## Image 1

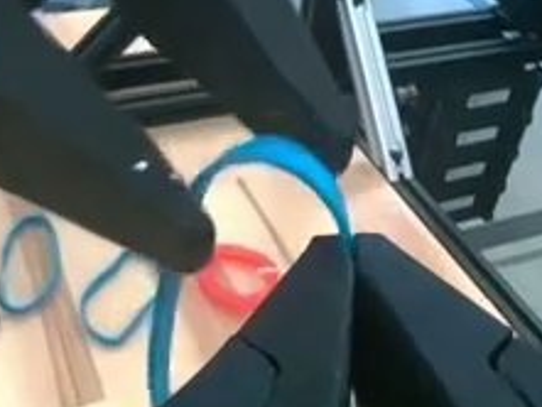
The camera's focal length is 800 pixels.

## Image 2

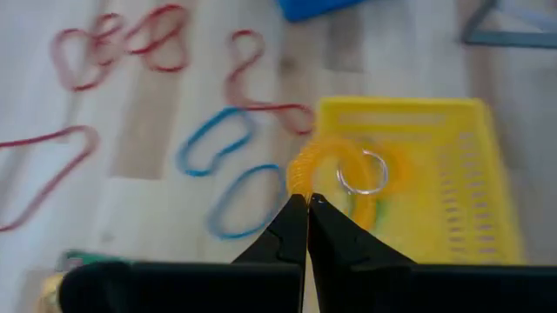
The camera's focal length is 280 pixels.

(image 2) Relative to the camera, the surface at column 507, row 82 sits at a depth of 10 inches.
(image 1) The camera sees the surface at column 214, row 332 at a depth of 18 inches.
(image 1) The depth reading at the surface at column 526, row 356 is 3 inches.
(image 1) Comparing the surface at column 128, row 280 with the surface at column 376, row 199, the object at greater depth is the surface at column 376, row 199.
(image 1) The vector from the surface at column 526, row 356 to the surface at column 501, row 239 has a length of 72 inches.
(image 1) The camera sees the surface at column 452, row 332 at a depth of 3 inches.
